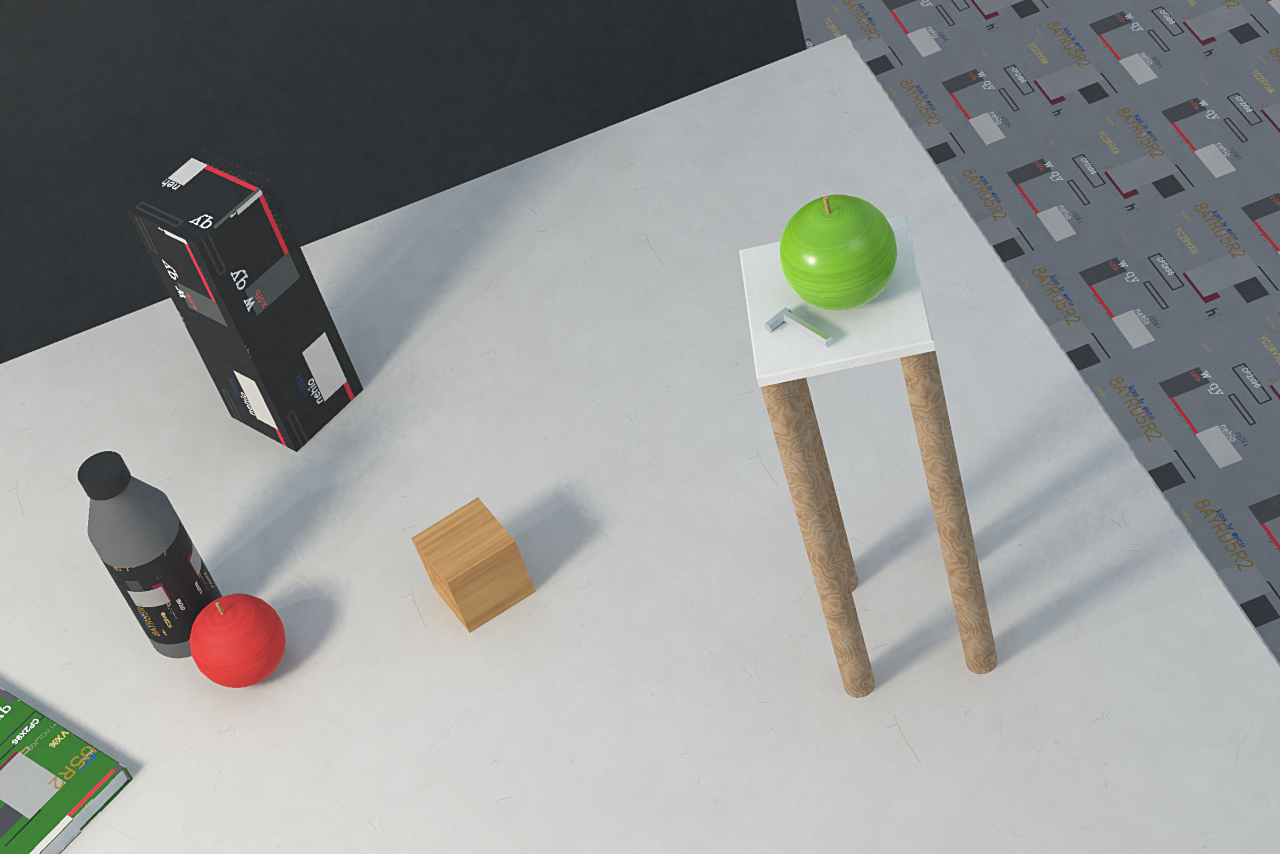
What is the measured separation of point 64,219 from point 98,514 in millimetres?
568

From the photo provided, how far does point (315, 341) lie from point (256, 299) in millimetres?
70

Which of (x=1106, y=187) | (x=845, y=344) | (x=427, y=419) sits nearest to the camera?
(x=845, y=344)

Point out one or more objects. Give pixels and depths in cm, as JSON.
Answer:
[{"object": "hex key", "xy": [799, 325], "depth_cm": 126.2}, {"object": "block", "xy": [474, 564], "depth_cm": 152.1}]

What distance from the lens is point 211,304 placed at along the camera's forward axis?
161.8cm

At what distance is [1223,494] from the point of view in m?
2.439

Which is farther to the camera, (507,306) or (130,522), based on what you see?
(507,306)

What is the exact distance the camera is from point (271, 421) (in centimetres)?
169.5

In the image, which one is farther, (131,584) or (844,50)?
(844,50)

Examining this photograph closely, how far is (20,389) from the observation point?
1.822 metres

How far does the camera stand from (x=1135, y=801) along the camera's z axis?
53.20 inches

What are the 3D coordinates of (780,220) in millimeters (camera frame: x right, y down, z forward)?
(102, -150, 1756)

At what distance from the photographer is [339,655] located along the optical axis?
156.3 centimetres

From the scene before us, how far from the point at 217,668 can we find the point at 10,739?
0.492ft

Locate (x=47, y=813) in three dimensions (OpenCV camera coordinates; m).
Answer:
(-0.370, 0.241, 1.509)

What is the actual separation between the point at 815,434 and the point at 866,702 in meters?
0.167

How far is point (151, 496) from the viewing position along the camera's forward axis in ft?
5.000

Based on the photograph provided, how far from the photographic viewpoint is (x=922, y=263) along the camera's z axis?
1690 millimetres
